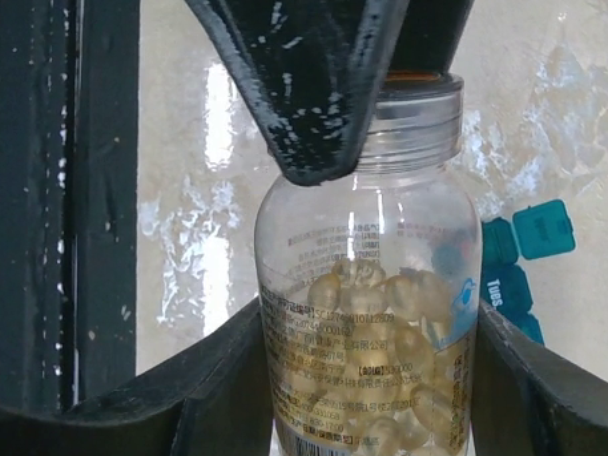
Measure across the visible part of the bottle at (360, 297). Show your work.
True span: about 4.8 cm
Endpoints: (261, 308), (478, 286)
Apparent span = sqrt((478 - 261)^2 + (308 - 286)^2) = 218 px
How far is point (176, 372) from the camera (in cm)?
8.9
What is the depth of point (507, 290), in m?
0.30
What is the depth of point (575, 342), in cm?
32.3
